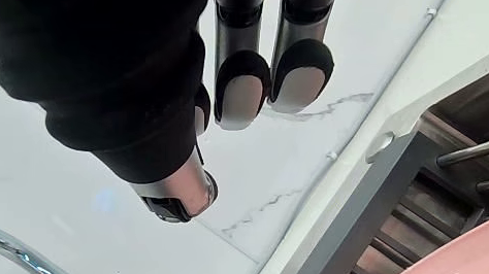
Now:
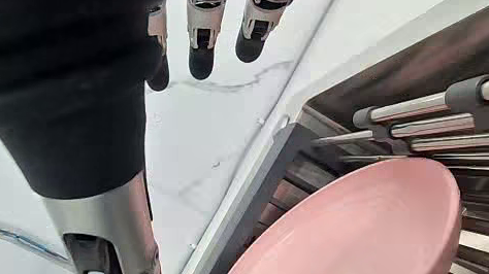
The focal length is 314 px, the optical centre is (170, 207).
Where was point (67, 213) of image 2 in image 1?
moved
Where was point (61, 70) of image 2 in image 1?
on the gripper
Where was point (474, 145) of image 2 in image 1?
out of view
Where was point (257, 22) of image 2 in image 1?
moved
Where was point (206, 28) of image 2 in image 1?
moved
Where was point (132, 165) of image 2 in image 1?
on the gripper
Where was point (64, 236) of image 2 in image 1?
on the gripper
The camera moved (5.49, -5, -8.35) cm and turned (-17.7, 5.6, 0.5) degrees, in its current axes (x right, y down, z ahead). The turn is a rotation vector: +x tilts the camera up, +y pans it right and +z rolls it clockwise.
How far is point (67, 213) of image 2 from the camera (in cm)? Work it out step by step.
In image 1: it moved, so can't triangulate
Estimated depth ≈ 6.7 cm
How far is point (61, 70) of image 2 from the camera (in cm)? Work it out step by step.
In image 1: it moves with the camera, so can't triangulate
Estimated depth ≈ 4.8 cm
